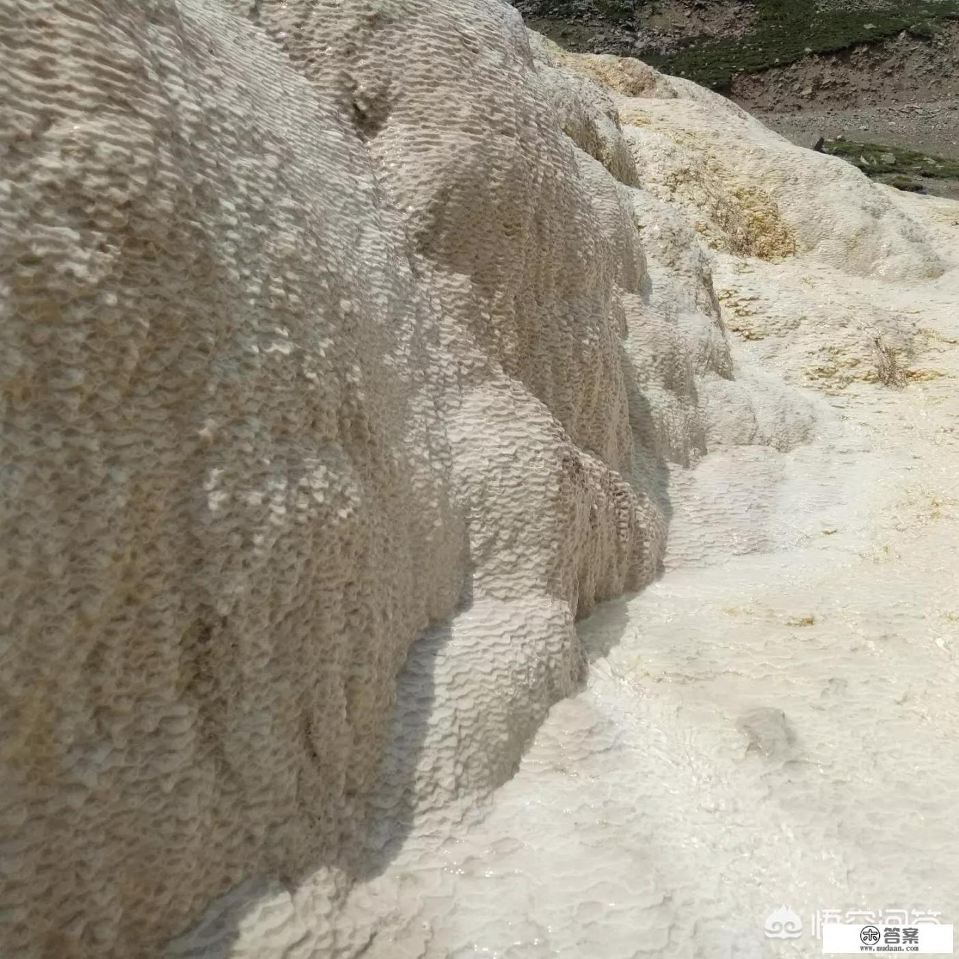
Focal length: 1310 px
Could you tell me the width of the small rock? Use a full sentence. Width-wise, the small rock comes in at 0.12 meters.
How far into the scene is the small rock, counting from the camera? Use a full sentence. The small rock has a depth from the camera of 2.59 meters.
